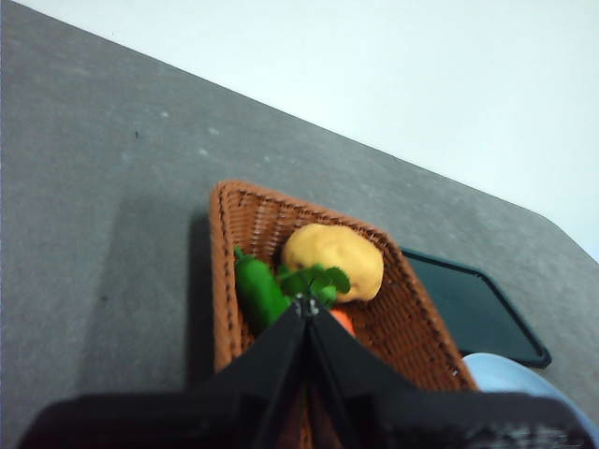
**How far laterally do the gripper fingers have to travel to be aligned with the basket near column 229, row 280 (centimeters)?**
Left: 5.0 cm.

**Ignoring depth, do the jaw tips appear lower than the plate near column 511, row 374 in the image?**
Nope.

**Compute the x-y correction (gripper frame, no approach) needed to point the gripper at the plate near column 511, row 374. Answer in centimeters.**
Right: 20.6 cm, then down: 22.0 cm.

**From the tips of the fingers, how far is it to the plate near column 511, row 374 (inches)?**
Around 15.0 in.

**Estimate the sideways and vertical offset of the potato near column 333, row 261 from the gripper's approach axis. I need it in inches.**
Right: 0.9 in, then down: 3.0 in.

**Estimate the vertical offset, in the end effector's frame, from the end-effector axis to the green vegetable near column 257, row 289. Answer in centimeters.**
Down: 7.8 cm.

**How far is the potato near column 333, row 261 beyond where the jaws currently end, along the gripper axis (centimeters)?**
Around 19.8 cm.

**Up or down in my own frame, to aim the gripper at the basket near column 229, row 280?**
Down.

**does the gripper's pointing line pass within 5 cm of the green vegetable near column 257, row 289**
Nope.

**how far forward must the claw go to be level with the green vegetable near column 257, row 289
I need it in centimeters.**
Around 15.3 cm.

